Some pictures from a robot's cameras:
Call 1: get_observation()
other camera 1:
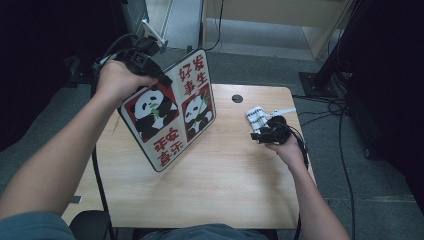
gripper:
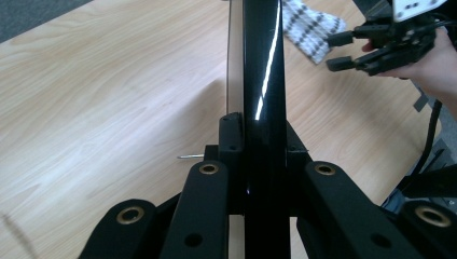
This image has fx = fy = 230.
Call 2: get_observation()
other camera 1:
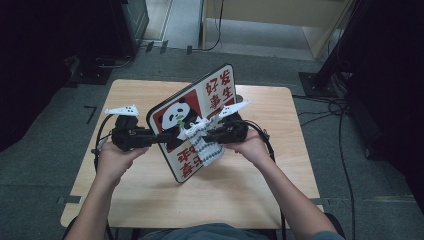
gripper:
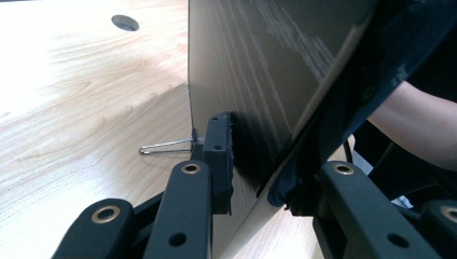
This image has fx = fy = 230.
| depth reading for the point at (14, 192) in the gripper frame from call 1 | 31 centimetres |
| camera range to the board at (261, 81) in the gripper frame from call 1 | 8 centimetres |
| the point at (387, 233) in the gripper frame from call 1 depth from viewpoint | 5 centimetres |
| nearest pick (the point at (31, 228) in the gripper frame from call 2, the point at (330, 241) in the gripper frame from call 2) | the point at (330, 241) in the gripper frame from call 2 |
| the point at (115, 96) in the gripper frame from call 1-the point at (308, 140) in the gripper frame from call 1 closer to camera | the point at (115, 96) in the gripper frame from call 1 |
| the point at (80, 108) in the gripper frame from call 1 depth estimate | 34 centimetres |
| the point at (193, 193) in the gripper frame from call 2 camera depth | 6 centimetres |
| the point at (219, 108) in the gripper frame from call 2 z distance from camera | 18 centimetres |
